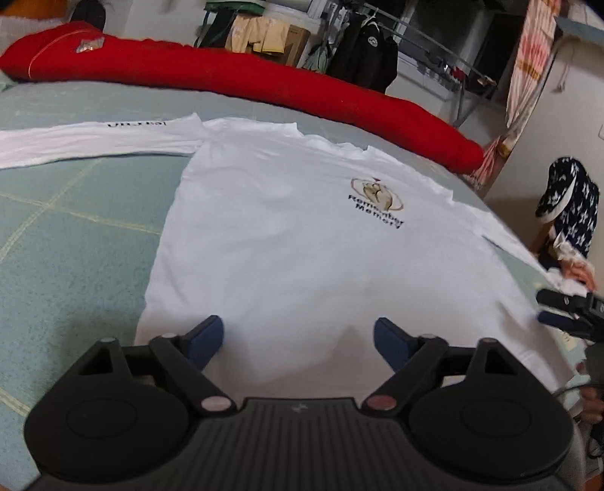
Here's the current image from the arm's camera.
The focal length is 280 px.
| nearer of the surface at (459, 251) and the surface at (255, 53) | the surface at (459, 251) |
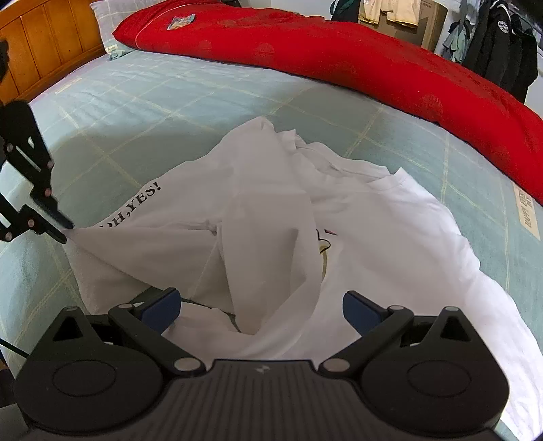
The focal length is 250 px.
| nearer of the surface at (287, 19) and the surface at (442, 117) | the surface at (442, 117) |
